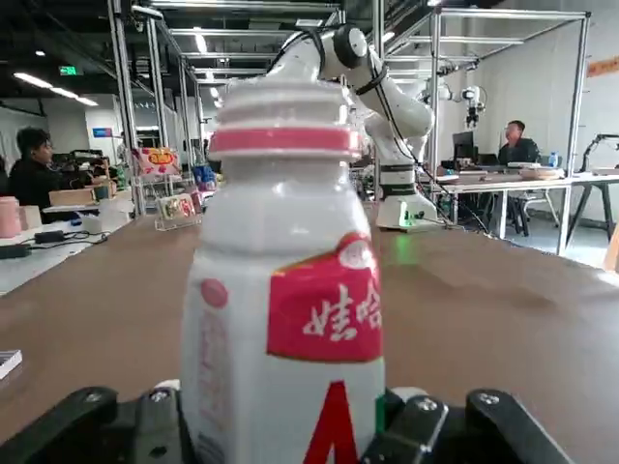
Operator: Say whether the point at (177,162) sits closer to the lens than the point at (560,281) does. Reply YES or NO.
Robot: NO
Operator: Which is closest to the camera between the point at (147,363) and the point at (105,337)? Answer in a sentence.
Robot: The point at (147,363) is in front.
Operator: Depth of the point at (28,351) from the viewer in cm? Tell me briefly.
Robot: Approximately 51.5 centimeters.
Operator: Estimate depth: the point at (447,243). Measure in cm. Tell me briefly.
Robot: Estimated at 101.4 centimeters.
Operator: How far is the point at (147,363) away from the point at (111,271) in cm? Tell me briefly.
Robot: Somewhere around 49.7 centimeters.
Operator: Say the depth of the point at (111,271). Measure in cm. Answer in a sentence.
Robot: The depth is 88.3 centimeters.
Operator: What is the Euclidean distance between the point at (560,281) and the point at (447,243) in cm? Tell me briefly.
Robot: Straight line: 34.5 centimeters.
